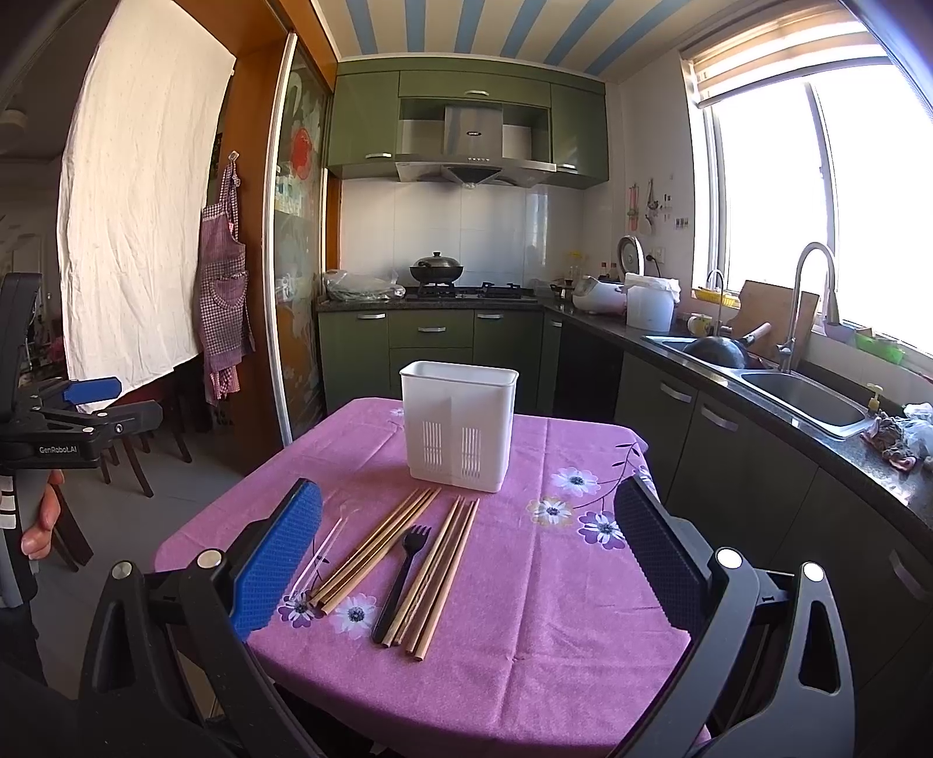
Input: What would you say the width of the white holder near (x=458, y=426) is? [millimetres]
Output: 141 millimetres.
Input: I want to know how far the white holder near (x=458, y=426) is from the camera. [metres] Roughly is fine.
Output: 0.45 metres.
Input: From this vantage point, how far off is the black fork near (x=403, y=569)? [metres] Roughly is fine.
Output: 0.34 metres.
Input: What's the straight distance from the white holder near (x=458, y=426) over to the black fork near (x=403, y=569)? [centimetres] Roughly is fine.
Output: 19 centimetres.
